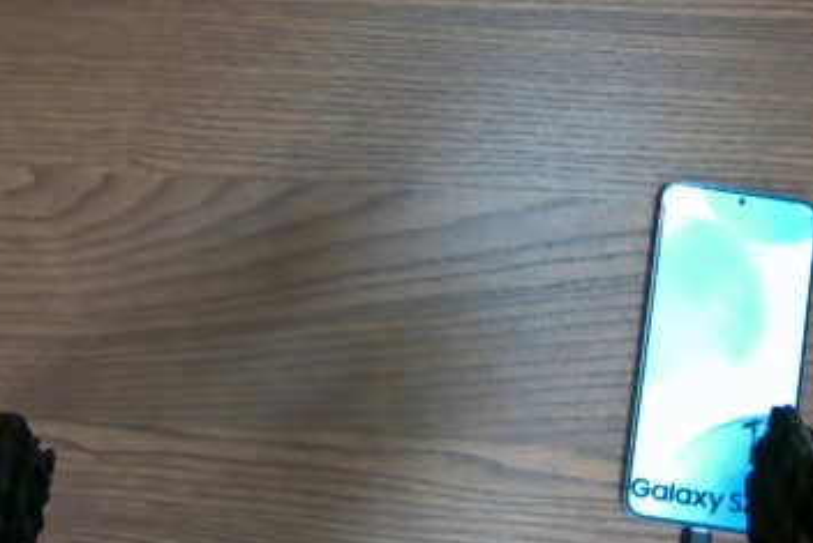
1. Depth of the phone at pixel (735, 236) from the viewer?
About 14.0 inches
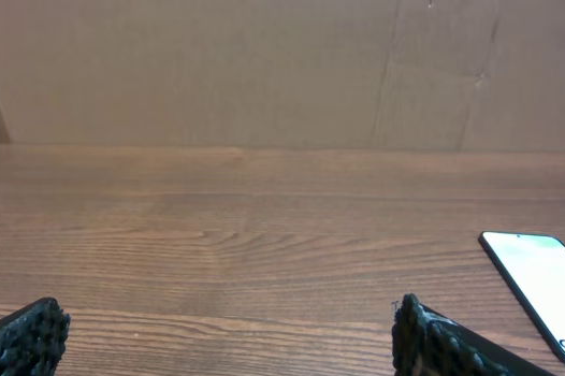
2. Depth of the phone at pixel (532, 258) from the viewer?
About 13.5 inches
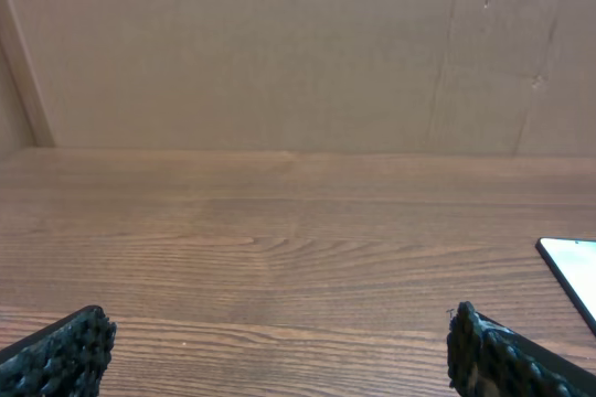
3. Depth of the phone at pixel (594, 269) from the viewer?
About 13.3 inches
